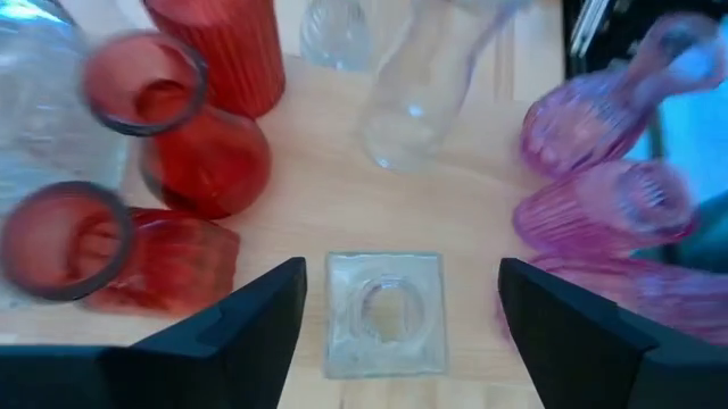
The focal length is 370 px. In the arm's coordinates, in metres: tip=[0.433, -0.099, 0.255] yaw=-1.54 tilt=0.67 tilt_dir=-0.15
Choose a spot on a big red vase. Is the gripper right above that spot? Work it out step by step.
Big red vase: at (206, 151)
Where the gripper would land: (359, 298)
Offset right in the picture ≈ -0.077 m
Offset up in the picture ≈ 0.061 m
Picture right, in the arm's axes = (cos(yaw), sin(yaw)) = (cos(-1.54), sin(-1.54)) = (0.031, -1.000)
Picture up, in the arm's axes = (-sin(yaw), cos(yaw)) = (1.000, 0.031)
Move = offset right · picture right + offset up · picture up = -0.077 · (0.031, -1.000) + 0.061 · (1.000, 0.031) = (0.059, 0.079) m
Goal = tip + move = (0.433, -0.099) + (0.059, 0.079) = (0.492, -0.020) m
Distance to move = √(0.059² + 0.079²) = 0.099 m
Lined up (within 0.02 m)? 0.099 ≥ 0.02, so no
